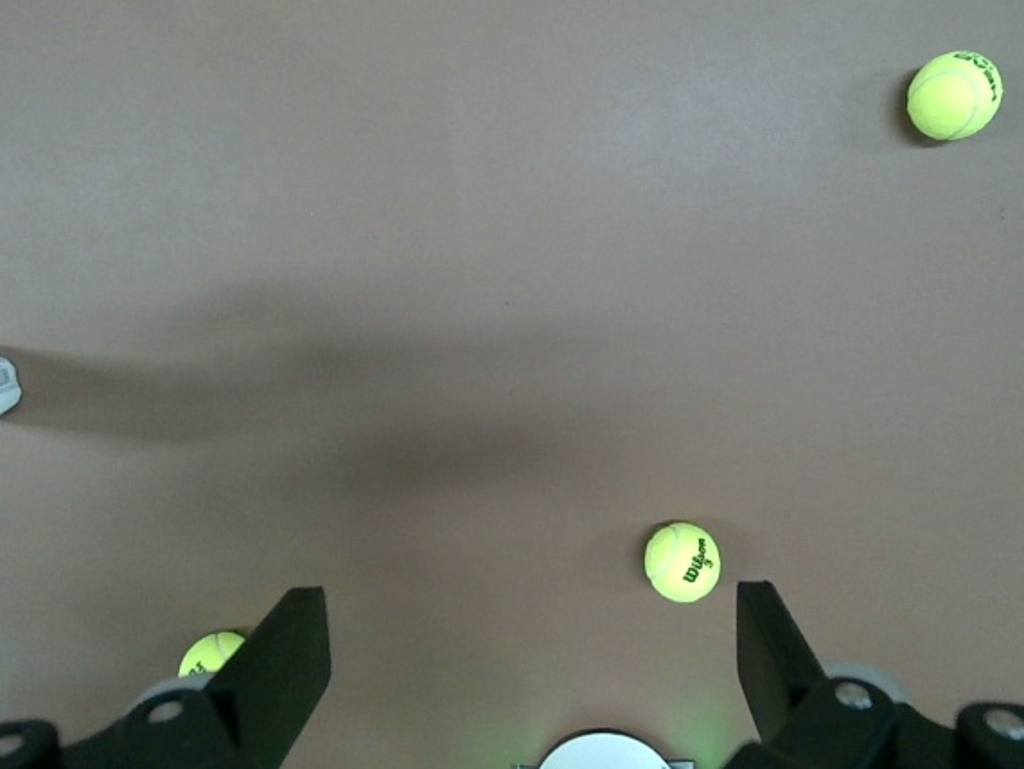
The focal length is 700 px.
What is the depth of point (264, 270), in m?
0.630
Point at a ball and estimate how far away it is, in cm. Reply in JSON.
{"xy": [956, 90], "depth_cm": 52.8}
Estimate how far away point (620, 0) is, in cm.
57.7
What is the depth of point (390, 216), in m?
0.617
